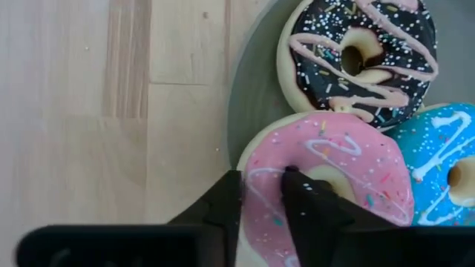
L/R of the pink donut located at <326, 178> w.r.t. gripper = right
